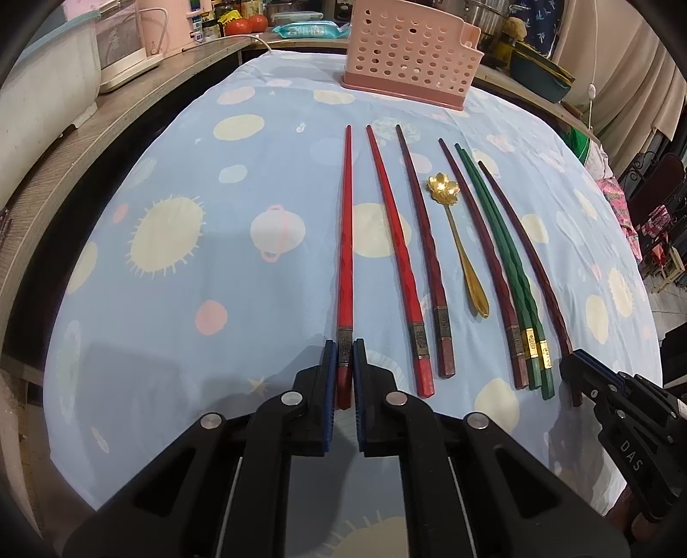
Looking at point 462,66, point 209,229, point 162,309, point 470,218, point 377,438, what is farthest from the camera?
point 462,66

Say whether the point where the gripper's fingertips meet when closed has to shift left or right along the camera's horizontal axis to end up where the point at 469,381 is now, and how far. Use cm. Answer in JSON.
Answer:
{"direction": "right", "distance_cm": 6.9}

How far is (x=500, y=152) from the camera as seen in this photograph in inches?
9.85

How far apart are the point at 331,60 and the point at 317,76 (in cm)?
12.0

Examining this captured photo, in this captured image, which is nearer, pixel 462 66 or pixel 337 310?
pixel 337 310

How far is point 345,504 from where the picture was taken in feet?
0.295

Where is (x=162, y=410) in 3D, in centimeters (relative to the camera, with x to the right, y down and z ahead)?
(-9.4, 6.9, 10.0)

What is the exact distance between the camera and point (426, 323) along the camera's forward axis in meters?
0.140

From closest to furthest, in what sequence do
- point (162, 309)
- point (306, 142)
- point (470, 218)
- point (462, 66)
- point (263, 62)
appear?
point (162, 309), point (470, 218), point (306, 142), point (462, 66), point (263, 62)

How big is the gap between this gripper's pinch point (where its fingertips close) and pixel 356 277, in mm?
41

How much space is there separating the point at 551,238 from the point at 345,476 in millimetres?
252

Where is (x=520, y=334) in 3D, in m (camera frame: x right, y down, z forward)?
(0.112, 0.036, 0.138)

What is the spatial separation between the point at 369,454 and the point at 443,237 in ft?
0.486

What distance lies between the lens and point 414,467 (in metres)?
0.046

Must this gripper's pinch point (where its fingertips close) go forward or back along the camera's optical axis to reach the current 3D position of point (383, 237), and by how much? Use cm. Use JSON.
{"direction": "forward", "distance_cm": 3.5}

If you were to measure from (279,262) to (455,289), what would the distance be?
0.107 metres

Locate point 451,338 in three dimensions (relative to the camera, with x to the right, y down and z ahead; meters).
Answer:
(0.059, 0.033, 0.135)

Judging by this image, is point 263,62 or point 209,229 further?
point 263,62

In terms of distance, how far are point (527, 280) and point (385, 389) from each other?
14.8 cm

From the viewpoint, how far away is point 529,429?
11.1 cm

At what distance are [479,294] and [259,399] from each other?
5.45 inches

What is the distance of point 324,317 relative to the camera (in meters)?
0.136

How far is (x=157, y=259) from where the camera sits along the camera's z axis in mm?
141

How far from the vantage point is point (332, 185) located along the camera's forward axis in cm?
18.4

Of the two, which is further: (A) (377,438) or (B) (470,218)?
(B) (470,218)

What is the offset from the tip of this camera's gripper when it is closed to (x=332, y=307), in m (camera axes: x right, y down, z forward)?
(-0.006, -0.019, 0.009)

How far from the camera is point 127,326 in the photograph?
0.387 feet
